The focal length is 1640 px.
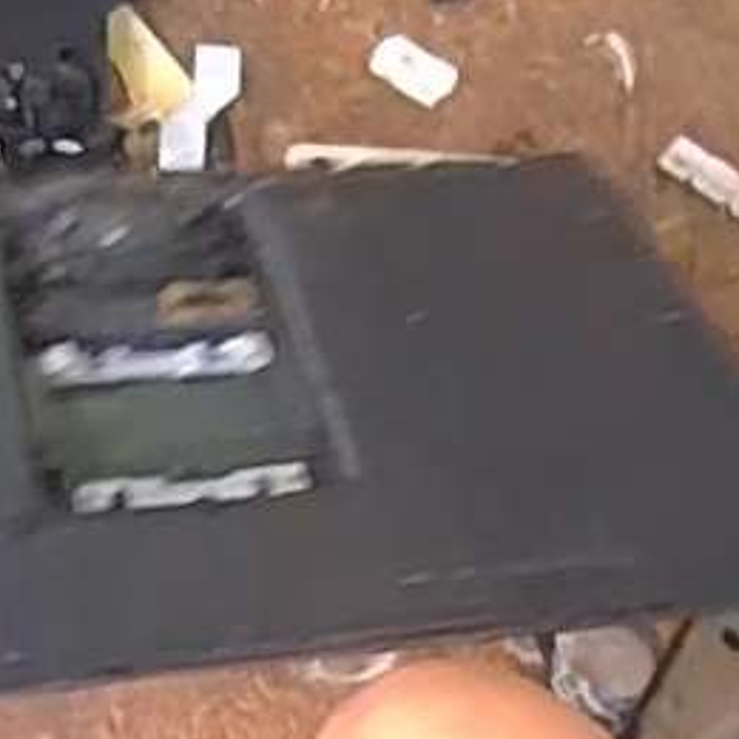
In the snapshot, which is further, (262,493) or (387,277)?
(387,277)

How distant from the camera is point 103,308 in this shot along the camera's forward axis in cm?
65.1

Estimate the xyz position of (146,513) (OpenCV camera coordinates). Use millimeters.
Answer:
(-75, 48, 552)

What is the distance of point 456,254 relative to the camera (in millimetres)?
679

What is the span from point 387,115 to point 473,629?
711 mm

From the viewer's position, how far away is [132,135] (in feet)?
3.599

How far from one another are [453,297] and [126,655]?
0.228 meters

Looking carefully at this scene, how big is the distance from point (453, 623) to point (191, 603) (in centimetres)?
8.4

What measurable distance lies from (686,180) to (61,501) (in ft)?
2.324

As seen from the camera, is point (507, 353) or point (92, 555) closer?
point (92, 555)

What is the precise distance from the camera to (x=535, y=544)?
566 millimetres

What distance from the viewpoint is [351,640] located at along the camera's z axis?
51.3 cm

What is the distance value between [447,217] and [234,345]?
0.364 ft

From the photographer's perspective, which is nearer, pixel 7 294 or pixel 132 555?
pixel 132 555

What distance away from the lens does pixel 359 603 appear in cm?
53.4

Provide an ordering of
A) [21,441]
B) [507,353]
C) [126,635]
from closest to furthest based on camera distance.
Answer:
[126,635]
[21,441]
[507,353]

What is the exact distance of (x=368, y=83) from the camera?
1.196m

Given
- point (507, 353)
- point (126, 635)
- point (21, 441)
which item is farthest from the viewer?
point (507, 353)

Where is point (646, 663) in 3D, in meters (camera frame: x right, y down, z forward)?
(0.157, 0.168, 0.972)

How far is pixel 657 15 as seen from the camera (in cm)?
123.8

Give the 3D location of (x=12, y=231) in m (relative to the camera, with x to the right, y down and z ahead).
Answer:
(-0.149, -0.058, 0.674)

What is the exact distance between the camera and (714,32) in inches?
48.59
